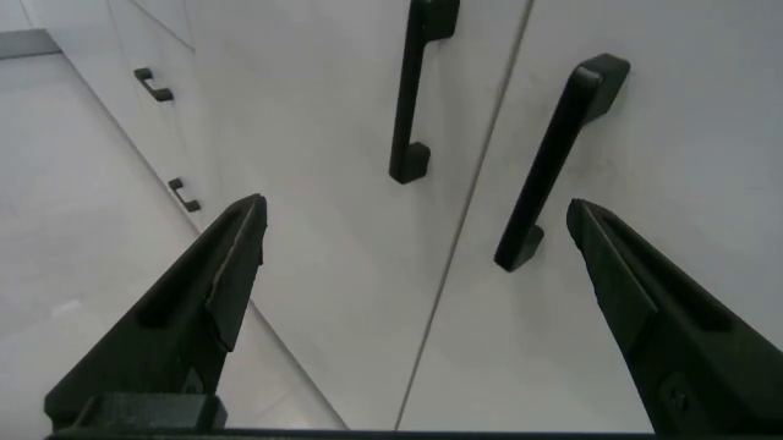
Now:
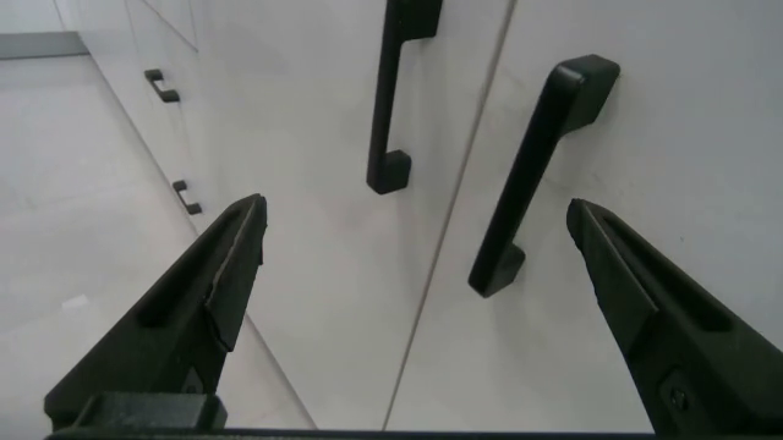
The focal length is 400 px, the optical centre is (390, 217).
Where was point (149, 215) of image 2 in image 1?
[143, 215]
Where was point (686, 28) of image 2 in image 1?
[690, 31]
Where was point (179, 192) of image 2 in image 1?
[175, 190]
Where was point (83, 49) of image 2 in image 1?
[54, 47]
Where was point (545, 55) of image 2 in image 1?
[563, 55]
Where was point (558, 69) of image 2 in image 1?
[578, 70]
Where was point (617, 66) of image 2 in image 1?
[627, 63]
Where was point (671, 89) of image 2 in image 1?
[676, 84]
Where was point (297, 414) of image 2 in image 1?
[310, 399]
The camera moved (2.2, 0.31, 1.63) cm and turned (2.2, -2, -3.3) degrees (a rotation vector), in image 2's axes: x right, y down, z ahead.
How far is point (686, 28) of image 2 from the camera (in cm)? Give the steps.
Match in image 1: (690, 31)
Lens distortion: small
Corrected for the turn = (690, 31) rotated by (-2.2, 2, 3.3) degrees = (717, 63)
Shift in y = 63 − 28 = 35 px
Pixels from centre = 63 − 217 = -154 px
Depth = (focal length × move down − pixels from centre × move ahead) / shift = (400 × 0.31 − (-154) × 1.63) / 35 = (124 − (-251.02)) / 35 = 375.02 / 35 = 10.7 cm
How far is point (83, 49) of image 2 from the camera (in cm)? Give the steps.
Match in image 1: (54, 47)
Lens distortion: small
Corrected for the turn = (54, 47) rotated by (-2.2, 2, 3.3) degrees = (92, 51)
Shift in x = 92 − 83 = 9 px, too small to triangulate
Estimated depth ≈ 160.3 cm
